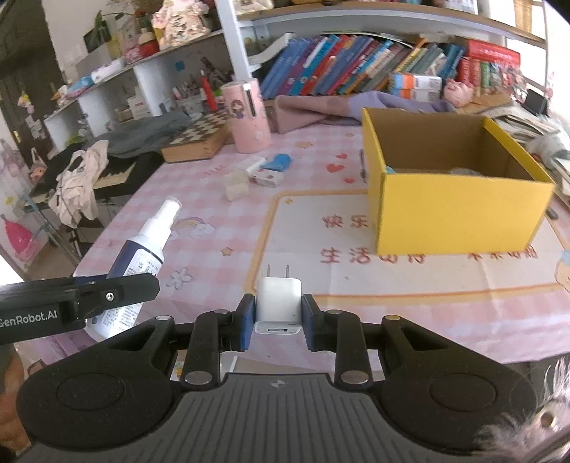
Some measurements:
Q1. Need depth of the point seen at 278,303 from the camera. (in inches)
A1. About 5.3 in

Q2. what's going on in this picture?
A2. a gripper is held over a table with a pink patterned cloth, with a yellow box, a checkered board and a pink canister on it and a row of books behind.

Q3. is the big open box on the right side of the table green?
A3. no, it's yellow

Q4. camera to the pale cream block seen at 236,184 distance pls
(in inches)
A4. About 17.3 in

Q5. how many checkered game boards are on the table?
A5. there's one checkered board.

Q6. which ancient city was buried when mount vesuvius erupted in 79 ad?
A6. pompeii

